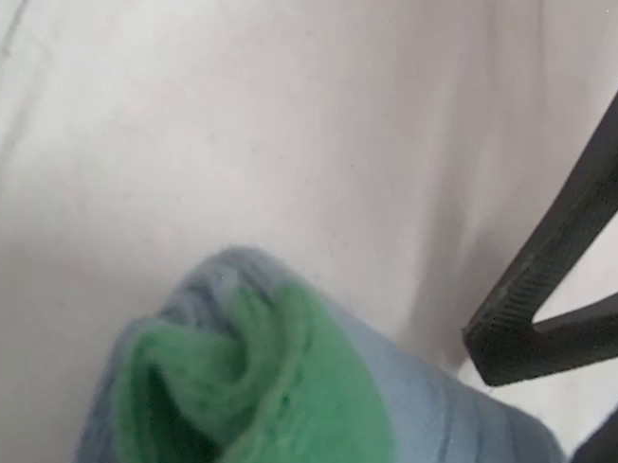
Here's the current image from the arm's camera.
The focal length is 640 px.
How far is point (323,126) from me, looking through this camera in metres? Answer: roughly 0.138 m
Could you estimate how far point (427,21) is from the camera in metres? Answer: roughly 0.167 m
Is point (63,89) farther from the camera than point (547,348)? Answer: no
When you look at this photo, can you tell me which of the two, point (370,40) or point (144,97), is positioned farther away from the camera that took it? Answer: point (370,40)
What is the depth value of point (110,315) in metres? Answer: roughly 0.103 m
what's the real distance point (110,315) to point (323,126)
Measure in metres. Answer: roughly 0.059 m
